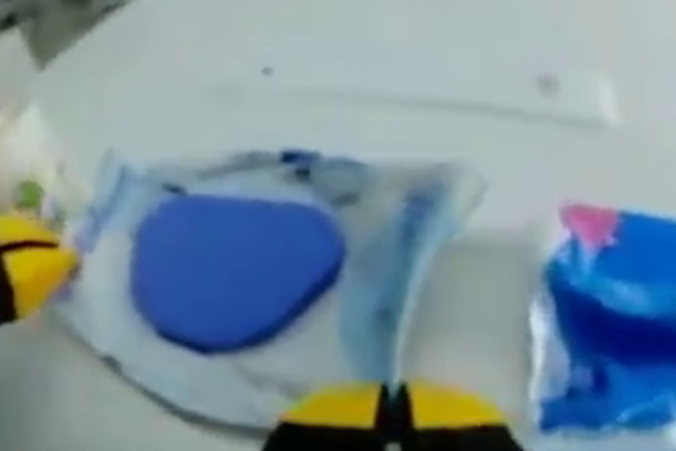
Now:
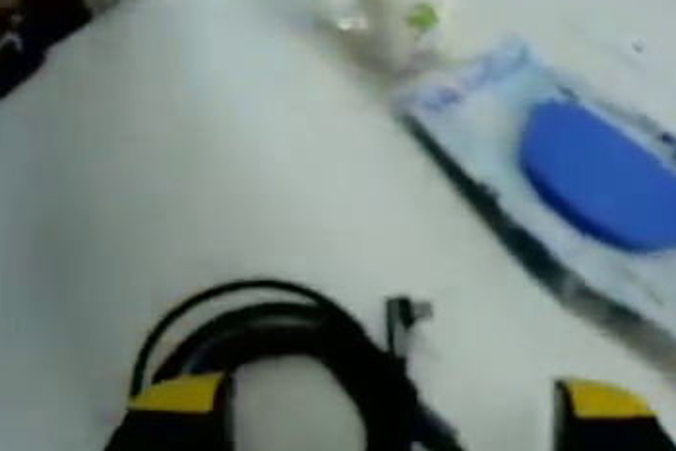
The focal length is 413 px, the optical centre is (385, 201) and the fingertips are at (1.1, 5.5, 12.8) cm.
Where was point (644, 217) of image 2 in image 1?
[263, 290]
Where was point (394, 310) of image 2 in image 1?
out of view
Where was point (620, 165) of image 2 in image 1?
[229, 240]
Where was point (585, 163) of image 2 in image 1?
[190, 269]
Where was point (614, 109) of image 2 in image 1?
[219, 170]
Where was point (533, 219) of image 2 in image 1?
[153, 373]
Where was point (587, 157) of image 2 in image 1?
[192, 260]
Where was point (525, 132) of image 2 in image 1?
[136, 267]
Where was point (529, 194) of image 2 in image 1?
[152, 341]
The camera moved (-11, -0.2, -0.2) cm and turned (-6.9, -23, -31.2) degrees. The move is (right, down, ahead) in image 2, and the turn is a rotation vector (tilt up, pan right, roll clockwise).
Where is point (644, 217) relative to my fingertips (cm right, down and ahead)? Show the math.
Match in image 1: (263, 290)
Lens distortion: too large to triangulate
Depth by eye: about 16.0 cm
Right of the camera: about 11.7 cm
Down from the camera: about 0.8 cm
Offset = (right, down, depth) - fingertips = (11.7, 0.8, 16.0) - (1.1, 5.5, 12.8) = (10.6, -4.7, 3.2) cm
Between the fingers? no
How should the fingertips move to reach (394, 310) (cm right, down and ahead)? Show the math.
Match in image 1: out of view, so can't triangulate
Depth by eye: about 14.3 cm
Right of the camera = (x - centre x) * depth / focal length = (394 - 385) * 14.3 / 413 = 0.3 cm
Down from the camera = (y - centre y) * depth / focal length = (310 - 201) * 14.3 / 413 = 3.8 cm
Offset = (right, down, depth) - fingertips = (0.3, 3.8, 14.3) - (1.1, 5.5, 12.8) = (-0.8, -1.7, 1.5) cm
Between the fingers? no
